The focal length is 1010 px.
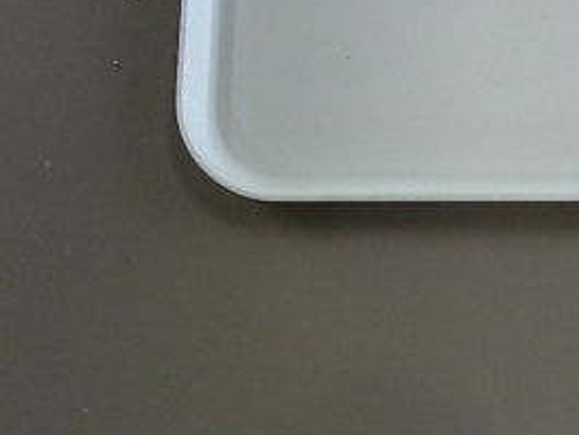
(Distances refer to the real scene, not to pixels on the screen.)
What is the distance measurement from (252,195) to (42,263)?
7.6cm

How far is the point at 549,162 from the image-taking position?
0.33 m

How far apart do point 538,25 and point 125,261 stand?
0.523 feet

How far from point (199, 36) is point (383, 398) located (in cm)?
13.6

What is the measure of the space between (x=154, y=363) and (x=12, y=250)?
6.3 cm

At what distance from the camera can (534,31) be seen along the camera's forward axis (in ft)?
1.09

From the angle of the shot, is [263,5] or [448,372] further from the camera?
[263,5]

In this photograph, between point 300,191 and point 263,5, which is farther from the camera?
point 263,5

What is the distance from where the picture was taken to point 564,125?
0.33 m

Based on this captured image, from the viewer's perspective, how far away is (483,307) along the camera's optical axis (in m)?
0.32

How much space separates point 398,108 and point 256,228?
6.2 centimetres

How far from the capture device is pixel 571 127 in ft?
1.07

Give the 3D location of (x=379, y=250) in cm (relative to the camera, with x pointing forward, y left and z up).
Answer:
(33.2, -2.9, -1.1)

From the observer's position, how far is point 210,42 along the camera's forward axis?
0.35 meters

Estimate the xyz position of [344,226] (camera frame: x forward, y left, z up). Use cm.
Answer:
(33.5, -1.8, -0.3)

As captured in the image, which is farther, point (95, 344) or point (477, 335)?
point (95, 344)

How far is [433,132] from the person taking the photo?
334mm

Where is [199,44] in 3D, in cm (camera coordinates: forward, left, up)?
(34.8, 3.0, 5.8)

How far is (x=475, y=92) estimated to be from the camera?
13.14 inches

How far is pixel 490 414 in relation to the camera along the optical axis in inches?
12.43

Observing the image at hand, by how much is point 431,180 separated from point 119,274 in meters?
0.11
